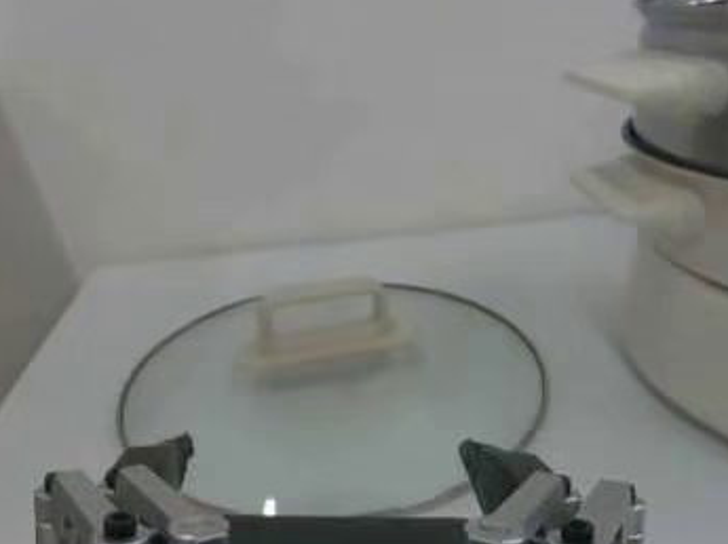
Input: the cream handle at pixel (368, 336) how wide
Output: 5.1 centimetres.
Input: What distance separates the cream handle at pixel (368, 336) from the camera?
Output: 45.8 centimetres.
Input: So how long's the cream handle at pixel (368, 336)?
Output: 8.6 centimetres.
